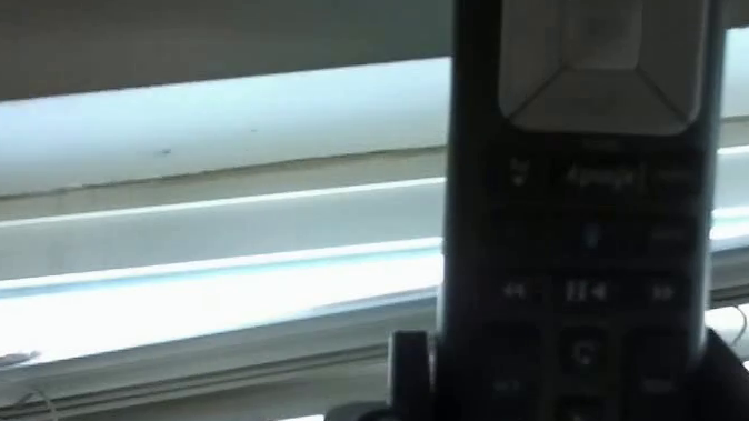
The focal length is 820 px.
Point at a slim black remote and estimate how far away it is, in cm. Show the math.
Location: (587, 53)
Edges: (447, 199), (710, 211)
Apparent size = sqrt((710 - 447)^2 + (211 - 199)^2) = 263 px
Actual size ≈ 4.5 cm
Distance = focal length * actual size / apparent size = 820 * 4.5 / 263 = 14.0 cm
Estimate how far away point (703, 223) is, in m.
0.14
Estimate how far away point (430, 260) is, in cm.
42.5
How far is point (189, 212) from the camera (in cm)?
43.1
